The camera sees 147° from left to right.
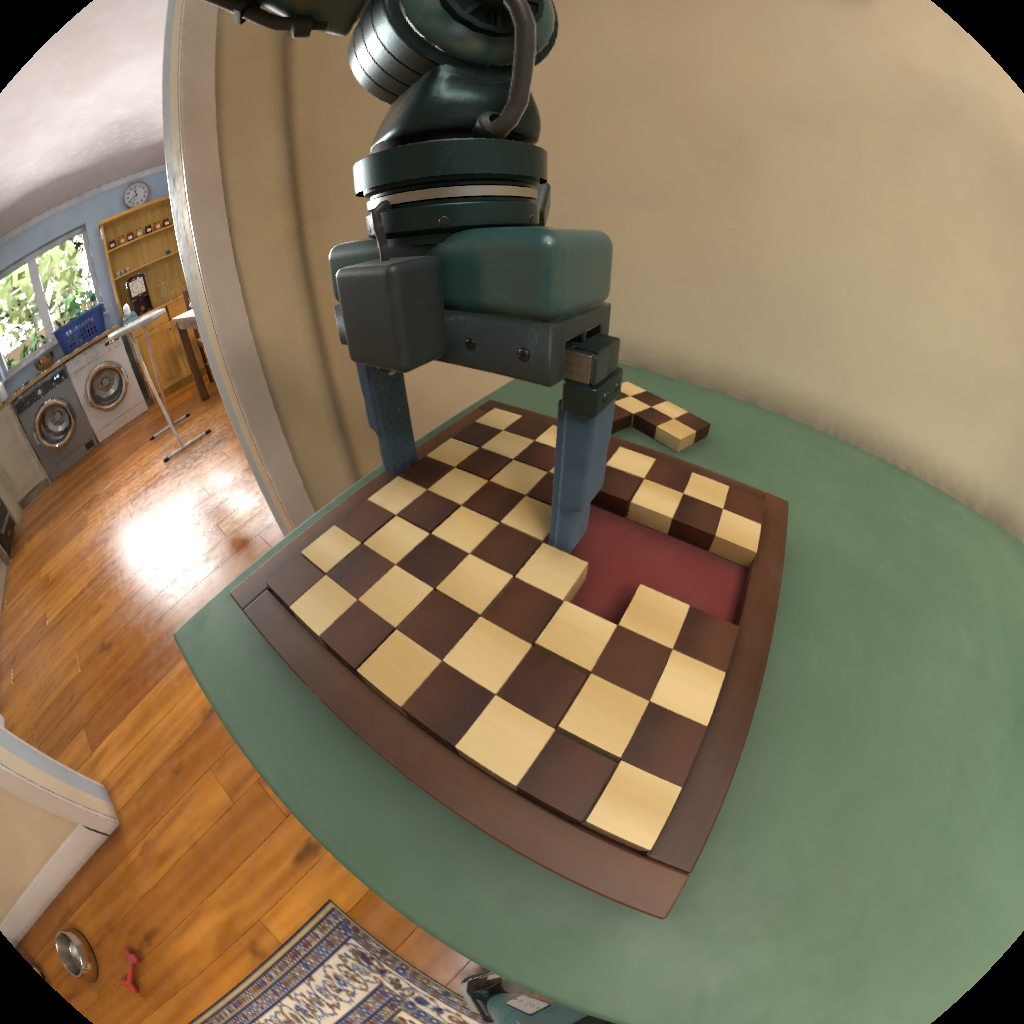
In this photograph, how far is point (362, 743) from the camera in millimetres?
137

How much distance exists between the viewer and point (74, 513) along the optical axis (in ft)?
4.88

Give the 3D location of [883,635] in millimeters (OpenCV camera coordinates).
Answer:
(217, 72, 153)

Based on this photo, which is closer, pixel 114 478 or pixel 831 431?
pixel 831 431

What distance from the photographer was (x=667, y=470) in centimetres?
22.1

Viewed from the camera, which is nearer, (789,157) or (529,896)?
(529,896)

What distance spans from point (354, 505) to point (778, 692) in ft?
0.79

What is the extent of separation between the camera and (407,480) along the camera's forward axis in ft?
0.72

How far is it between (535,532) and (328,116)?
31.15 inches

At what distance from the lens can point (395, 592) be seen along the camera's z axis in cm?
16.1

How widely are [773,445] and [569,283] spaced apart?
0.29m

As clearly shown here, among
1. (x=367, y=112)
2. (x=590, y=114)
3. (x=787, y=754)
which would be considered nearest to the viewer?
(x=787, y=754)

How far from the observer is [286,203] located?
53.5 cm

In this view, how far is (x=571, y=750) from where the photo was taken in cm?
11.1

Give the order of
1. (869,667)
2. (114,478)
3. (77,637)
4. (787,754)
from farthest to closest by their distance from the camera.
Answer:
(114,478) → (77,637) → (869,667) → (787,754)

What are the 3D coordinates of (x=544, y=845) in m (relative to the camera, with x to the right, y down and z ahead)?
(0.010, 0.102, 0.092)

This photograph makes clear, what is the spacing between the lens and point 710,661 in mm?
132

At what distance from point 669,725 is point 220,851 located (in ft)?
3.73

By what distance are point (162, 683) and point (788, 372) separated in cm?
164.3

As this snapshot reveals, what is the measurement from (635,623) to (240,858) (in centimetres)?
109.9

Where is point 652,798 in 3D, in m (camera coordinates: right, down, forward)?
(0.044, 0.089, 0.097)

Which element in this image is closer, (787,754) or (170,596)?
(787,754)

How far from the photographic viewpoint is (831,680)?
0.14m
